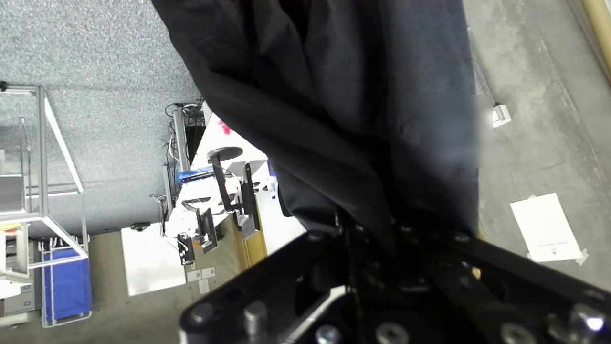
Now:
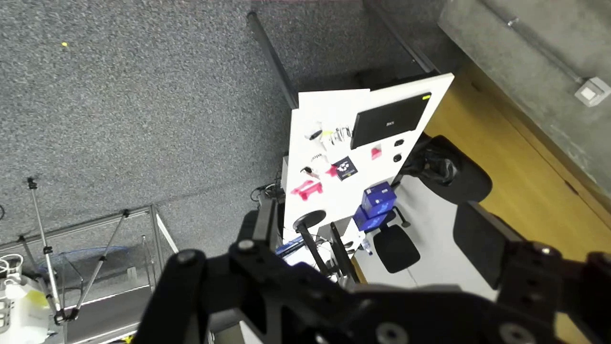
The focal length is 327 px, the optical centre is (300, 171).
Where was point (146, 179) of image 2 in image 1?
[38, 54]
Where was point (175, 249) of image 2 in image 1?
[63, 144]
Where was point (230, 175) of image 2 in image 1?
[147, 80]
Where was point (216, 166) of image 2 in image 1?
[133, 65]
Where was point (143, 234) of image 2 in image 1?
[22, 116]
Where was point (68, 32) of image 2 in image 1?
out of view
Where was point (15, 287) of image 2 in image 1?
out of view
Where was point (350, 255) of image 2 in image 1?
[253, 194]
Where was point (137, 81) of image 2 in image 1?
out of view
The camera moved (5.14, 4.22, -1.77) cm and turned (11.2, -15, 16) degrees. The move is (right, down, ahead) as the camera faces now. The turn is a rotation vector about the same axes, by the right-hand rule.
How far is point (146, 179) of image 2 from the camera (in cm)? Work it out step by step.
Same point in image 1: (38, 54)
Lens distortion: small
Corrected for the turn = (38, 54) rotated by (-11.2, 15, -16) degrees = (151, 185)
Shift in y = 185 - 179 = 6 px, too small to triangulate
Depth ≈ 236.0 cm
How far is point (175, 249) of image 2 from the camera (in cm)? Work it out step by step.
Same point in image 1: (63, 144)
Lens distortion: small
Corrected for the turn = (63, 144) rotated by (-11.2, 15, -16) degrees = (181, 255)
Shift in x = 181 - 175 = 6 px, too small to triangulate
Depth ≈ 334.9 cm
